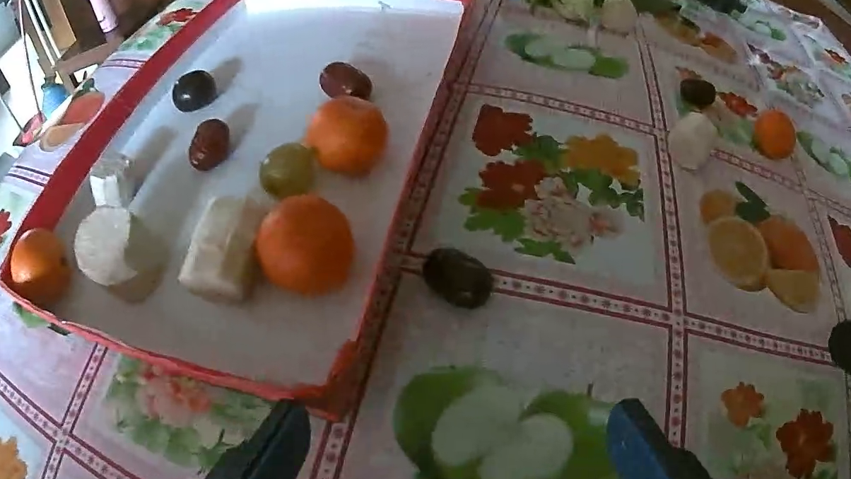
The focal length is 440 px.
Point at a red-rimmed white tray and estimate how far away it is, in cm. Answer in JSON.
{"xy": [265, 35], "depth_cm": 25.8}
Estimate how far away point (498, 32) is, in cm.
27.0
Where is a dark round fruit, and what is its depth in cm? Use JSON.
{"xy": [194, 90], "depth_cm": 20.4}
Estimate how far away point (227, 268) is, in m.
0.139
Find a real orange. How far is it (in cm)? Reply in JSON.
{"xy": [304, 243], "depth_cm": 14.1}
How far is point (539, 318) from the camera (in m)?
0.166
